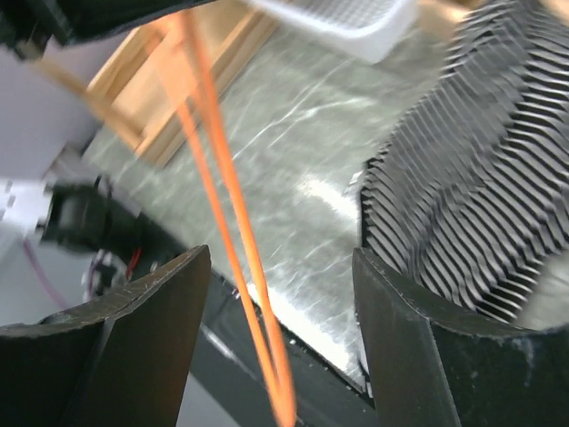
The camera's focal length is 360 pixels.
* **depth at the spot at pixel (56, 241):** 44.3 cm
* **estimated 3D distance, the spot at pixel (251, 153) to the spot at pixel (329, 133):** 12.1 cm
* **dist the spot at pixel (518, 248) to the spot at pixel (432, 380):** 32.5 cm
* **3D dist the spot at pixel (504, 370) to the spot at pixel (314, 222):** 41.5 cm
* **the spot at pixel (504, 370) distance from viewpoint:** 4.6 cm
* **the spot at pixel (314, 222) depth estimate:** 46.1 cm
